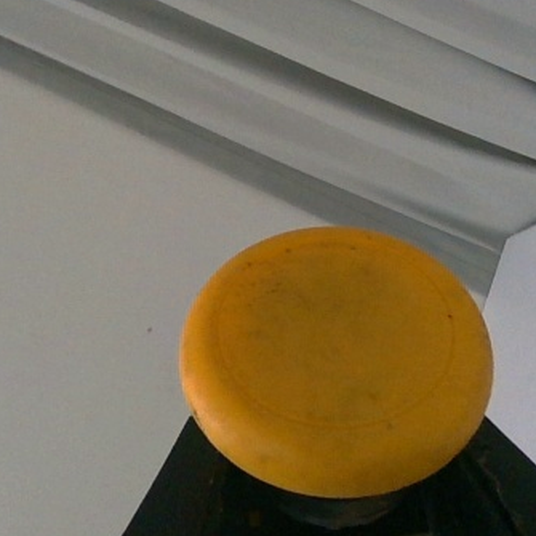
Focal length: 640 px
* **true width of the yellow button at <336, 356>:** 3 centimeters
